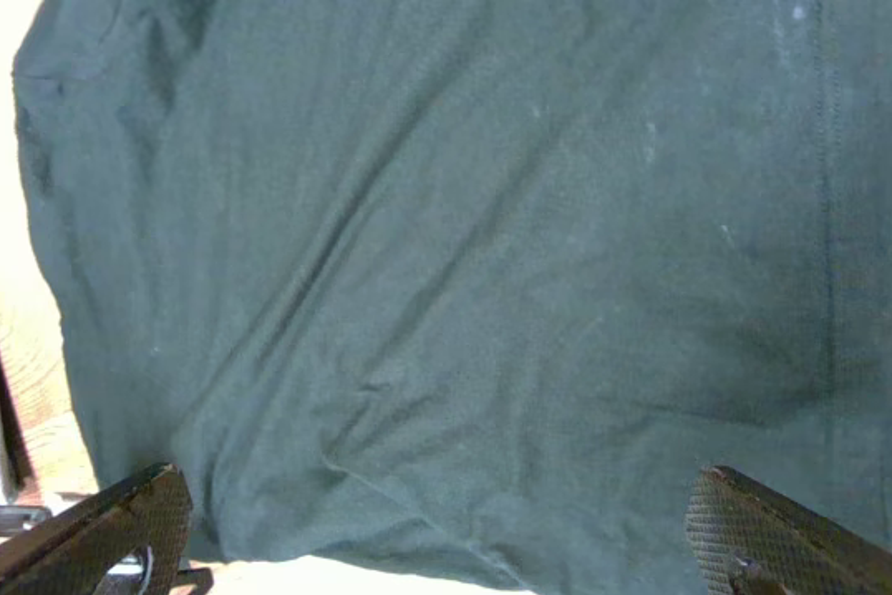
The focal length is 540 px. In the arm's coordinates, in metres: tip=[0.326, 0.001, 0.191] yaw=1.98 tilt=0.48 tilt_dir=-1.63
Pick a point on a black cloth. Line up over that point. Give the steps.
Black cloth: pixel (473, 249)
Where the gripper would land: (607, 288)
Error right in the image ≈ -0.074 m
Error up in the image ≈ 0.016 m
Image right, in the arm's axes = (cos(yaw), sin(yaw)) = (cos(1.98), sin(1.98)) = (-0.398, 0.917)
Image up, in the arm's axes = (-sin(yaw), cos(yaw)) = (-0.917, -0.398)
Move = error right · image right + error up · image up = -0.074 · (-0.398, 0.917) + 0.016 · (-0.917, -0.398) = (0.015, -0.074) m
Target = tip + move = (0.326, 0.001) + (0.015, -0.074) = (0.341, -0.073) m
Length of the move = √(0.015² + (-0.074)²) = 0.076 m
Lined up already (within 0.02 m)? 0.076 ≥ 0.02, so no
